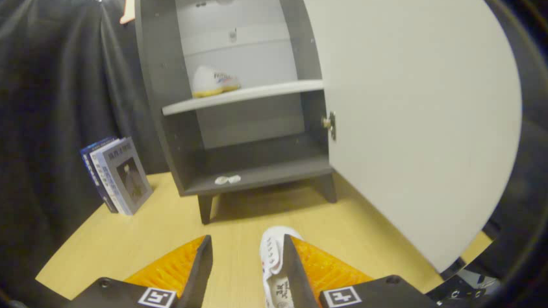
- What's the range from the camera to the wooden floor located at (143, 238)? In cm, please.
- Looks like 44.5 centimetres.
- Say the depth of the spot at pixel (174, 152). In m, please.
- 0.414 metres or so.
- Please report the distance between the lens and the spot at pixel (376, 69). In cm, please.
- Estimated at 23.1 centimetres.
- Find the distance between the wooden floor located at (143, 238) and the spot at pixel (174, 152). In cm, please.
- 29.5 centimetres or so.
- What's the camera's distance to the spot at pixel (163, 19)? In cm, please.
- Approximately 40.0 centimetres.
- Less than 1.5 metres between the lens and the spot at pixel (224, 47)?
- yep
